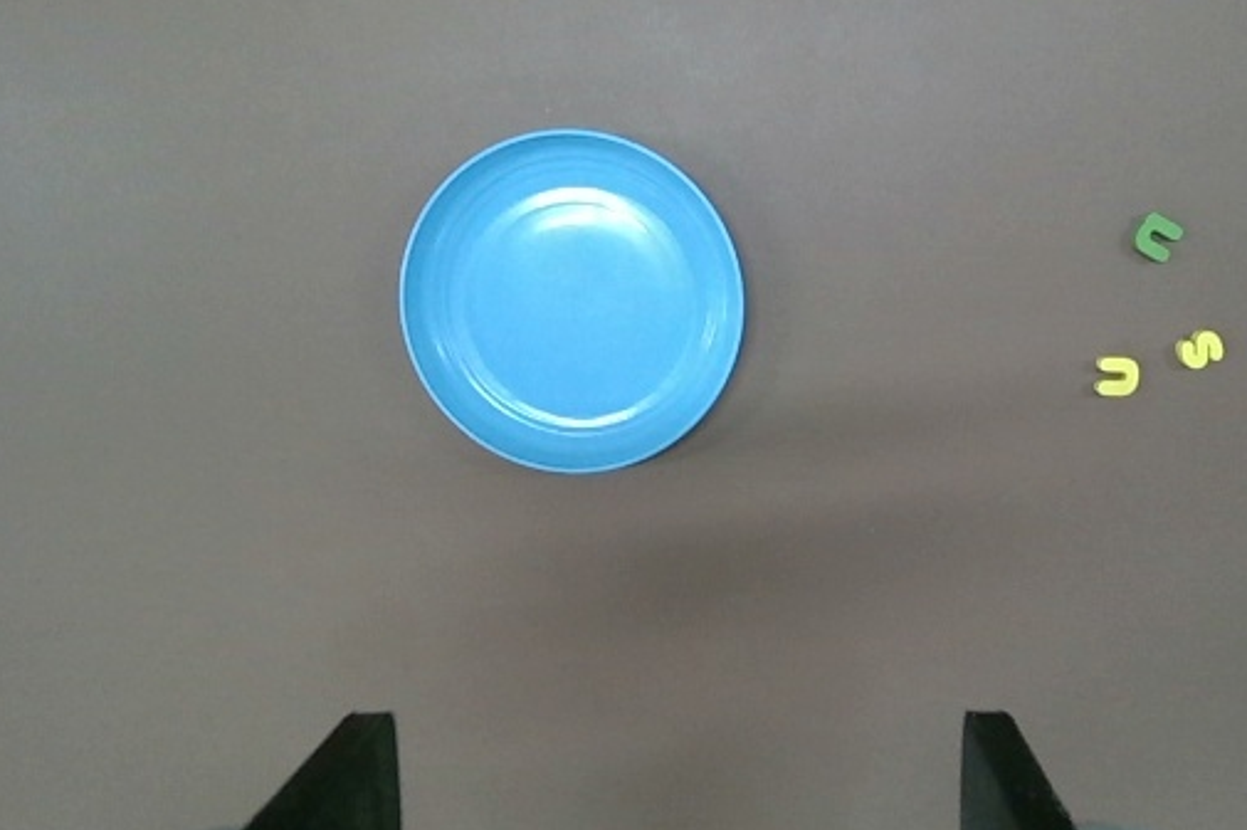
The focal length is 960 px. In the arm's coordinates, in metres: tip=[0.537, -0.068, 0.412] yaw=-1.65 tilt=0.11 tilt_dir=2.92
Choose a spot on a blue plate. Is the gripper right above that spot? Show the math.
Blue plate: pixel (574, 300)
Going straight down, the gripper lands at: (736, 345)
Offset right in the picture ~ -0.096 m
Offset up in the picture ~ 0.025 m
Picture right, in the arm's axes = (cos(yaw), sin(yaw)) = (cos(-1.65), sin(-1.65)) = (-0.079, -0.997)
Picture up, in the arm's axes = (-sin(yaw), cos(yaw)) = (0.997, -0.079)
Move = offset right * picture right + offset up * picture up = -0.096 * (-0.079, -0.997) + 0.025 * (0.997, -0.079) = (0.033, 0.094) m
Goal = tip + move = (0.537, -0.068) + (0.033, 0.094) = (0.570, 0.026) m
Distance to move = sqrt(0.033**2 + 0.094**2) = 0.100 m
Lined up (within 0.02 m)? 0.100 >= 0.02, so no
